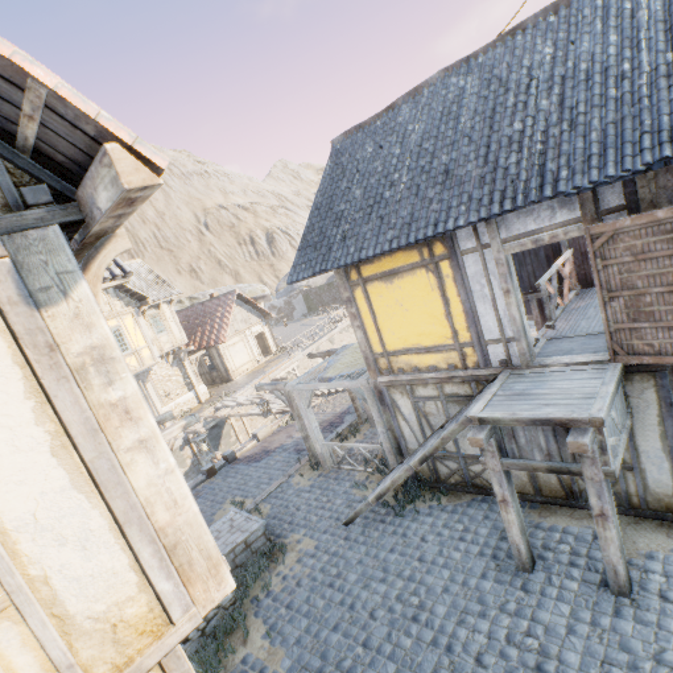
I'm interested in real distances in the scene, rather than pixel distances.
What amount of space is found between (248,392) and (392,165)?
775 inches

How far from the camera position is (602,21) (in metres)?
7.26

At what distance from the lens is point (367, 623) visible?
720 cm

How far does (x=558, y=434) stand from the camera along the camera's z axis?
239 inches

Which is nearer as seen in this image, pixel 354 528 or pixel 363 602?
pixel 363 602

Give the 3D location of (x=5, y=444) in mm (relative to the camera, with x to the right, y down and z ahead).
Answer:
(-1980, 647, 2412)

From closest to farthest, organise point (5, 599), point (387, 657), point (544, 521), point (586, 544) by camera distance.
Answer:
point (5, 599), point (387, 657), point (586, 544), point (544, 521)

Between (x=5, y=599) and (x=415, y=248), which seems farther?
(x=415, y=248)

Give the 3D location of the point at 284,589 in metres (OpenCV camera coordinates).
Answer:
(-1.11, 5.41, 8.64)

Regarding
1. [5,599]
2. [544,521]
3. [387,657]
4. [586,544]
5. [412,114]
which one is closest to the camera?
[5,599]

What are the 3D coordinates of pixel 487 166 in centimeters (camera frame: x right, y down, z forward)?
(249, -278, 730)

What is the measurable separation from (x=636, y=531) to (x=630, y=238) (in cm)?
502

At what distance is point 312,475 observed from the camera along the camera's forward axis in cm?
1300

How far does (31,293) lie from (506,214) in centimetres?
629

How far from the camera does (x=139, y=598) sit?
280 centimetres

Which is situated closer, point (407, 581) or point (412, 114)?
point (407, 581)

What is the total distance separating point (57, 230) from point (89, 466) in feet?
5.11

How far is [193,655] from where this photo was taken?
7.70 m

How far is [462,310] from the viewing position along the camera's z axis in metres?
8.30

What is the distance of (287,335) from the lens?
4201 centimetres

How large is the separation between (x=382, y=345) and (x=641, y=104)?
19.1 feet

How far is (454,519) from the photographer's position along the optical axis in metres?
9.06

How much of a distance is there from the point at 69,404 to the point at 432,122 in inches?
352
